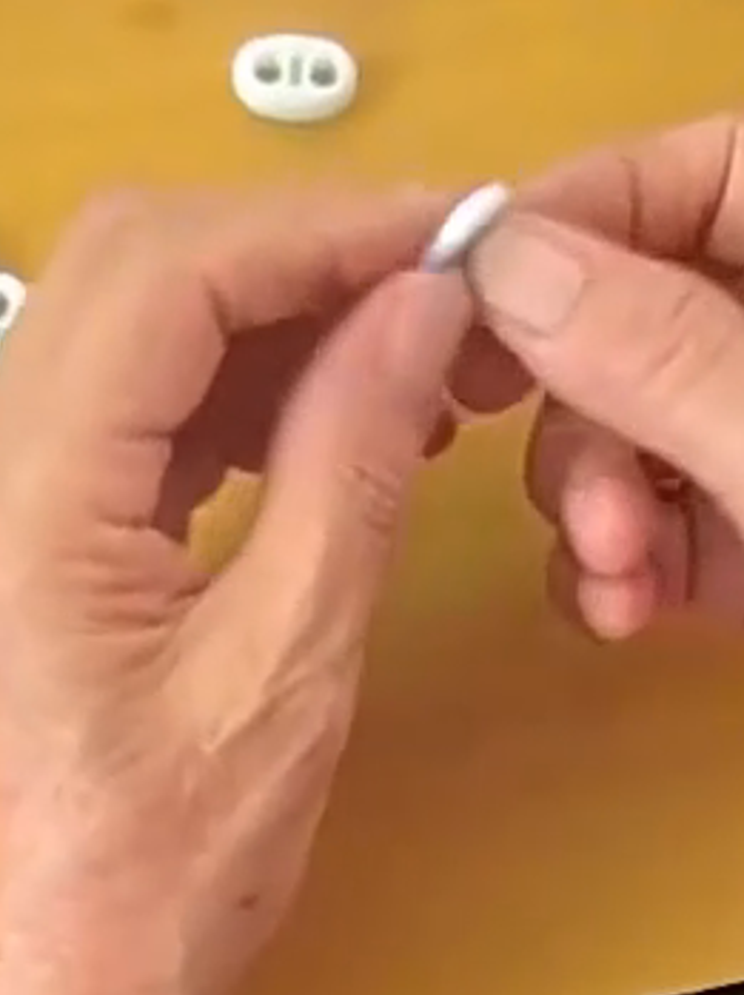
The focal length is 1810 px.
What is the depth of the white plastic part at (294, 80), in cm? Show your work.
Edge pixels: (229, 79), (360, 79)
Physical size ≈ 2.4 cm
Apparent size = 360 - 229 = 131 px
Depth = focal length * physical size / apparent size = 1810 * 2.4 / 131 = 33.2 cm
